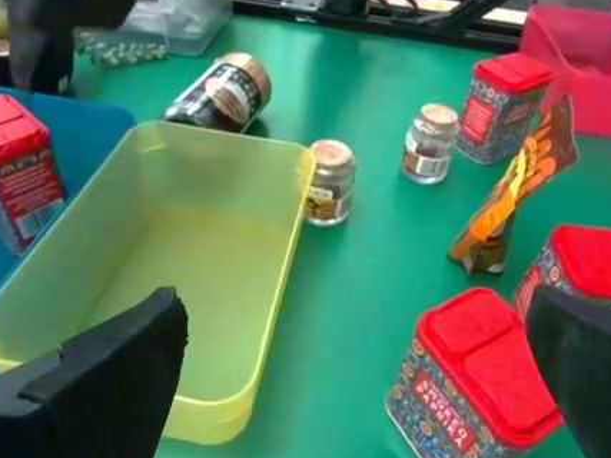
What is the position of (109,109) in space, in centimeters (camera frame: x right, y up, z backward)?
(-13.7, 8.3, -32.5)

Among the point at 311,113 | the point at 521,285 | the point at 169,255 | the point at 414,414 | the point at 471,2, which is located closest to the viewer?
the point at 414,414

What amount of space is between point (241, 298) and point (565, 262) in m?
0.190

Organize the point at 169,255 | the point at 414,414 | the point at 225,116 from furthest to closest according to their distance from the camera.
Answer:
the point at 225,116, the point at 169,255, the point at 414,414

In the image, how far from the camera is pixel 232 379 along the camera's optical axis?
26.1 centimetres

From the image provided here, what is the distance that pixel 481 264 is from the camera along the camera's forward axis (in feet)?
1.057

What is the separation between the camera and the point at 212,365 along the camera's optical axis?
0.266 m

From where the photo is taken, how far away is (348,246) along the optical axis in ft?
1.126

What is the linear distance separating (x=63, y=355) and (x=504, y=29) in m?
0.710

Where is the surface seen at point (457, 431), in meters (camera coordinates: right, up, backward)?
(0.067, -0.089, -0.202)

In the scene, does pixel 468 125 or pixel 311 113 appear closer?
pixel 468 125

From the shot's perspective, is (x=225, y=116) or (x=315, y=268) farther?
(x=225, y=116)

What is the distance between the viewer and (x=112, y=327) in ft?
0.273

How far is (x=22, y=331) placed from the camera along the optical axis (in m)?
0.230

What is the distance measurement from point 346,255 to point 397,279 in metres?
0.040

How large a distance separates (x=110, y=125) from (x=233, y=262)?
133 mm

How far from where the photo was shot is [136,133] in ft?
1.021

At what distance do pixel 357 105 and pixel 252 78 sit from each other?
13.0 centimetres

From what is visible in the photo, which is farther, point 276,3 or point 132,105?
point 276,3

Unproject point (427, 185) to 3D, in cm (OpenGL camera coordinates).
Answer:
(10.6, 3.8, -40.2)

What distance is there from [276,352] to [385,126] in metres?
0.275

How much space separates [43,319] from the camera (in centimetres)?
24.4

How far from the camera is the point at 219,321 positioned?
0.287 m
